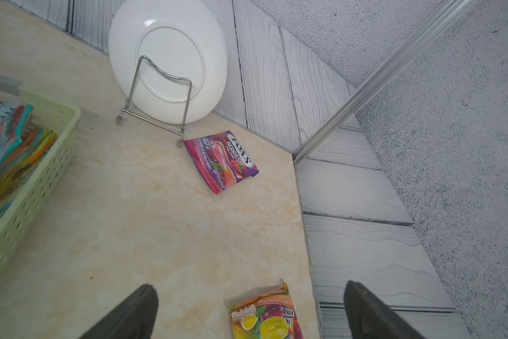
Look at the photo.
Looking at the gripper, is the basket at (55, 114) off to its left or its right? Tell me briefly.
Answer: Left, no doubt.
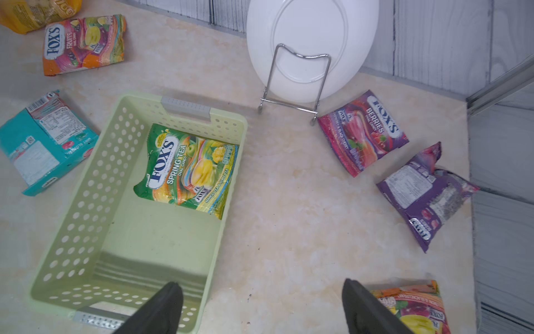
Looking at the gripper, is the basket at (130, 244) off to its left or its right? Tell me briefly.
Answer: Left, no doubt.
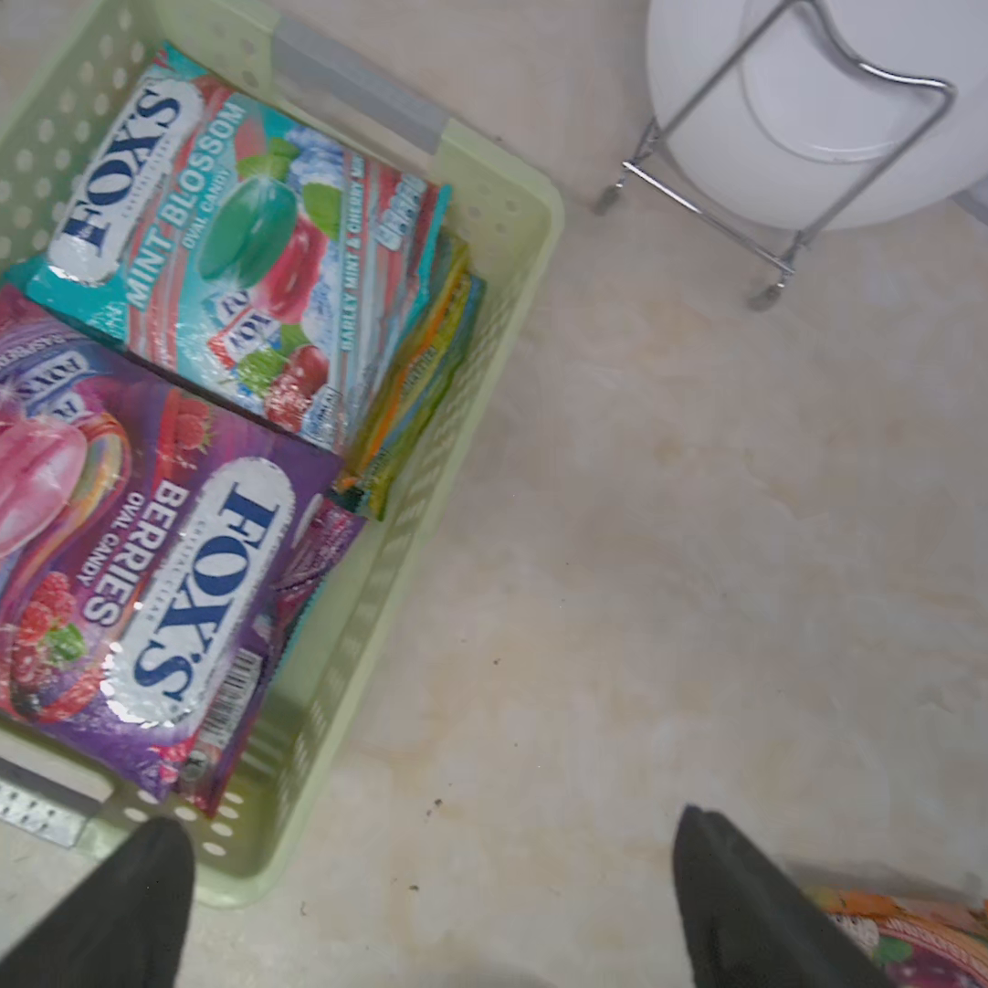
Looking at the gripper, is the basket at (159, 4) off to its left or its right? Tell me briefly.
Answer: Left, no doubt.
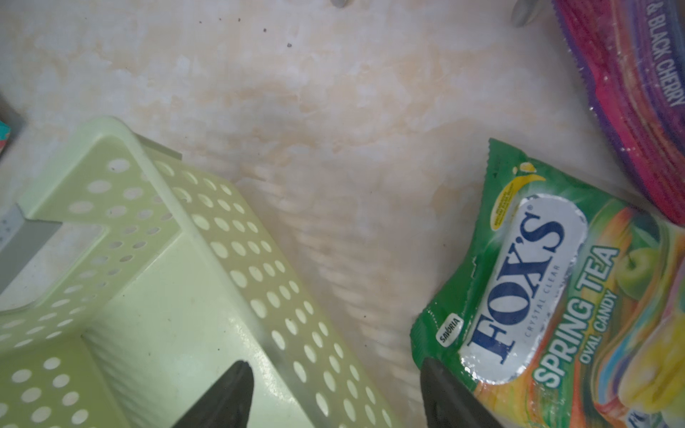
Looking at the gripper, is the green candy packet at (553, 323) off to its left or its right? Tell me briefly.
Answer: Right, no doubt.
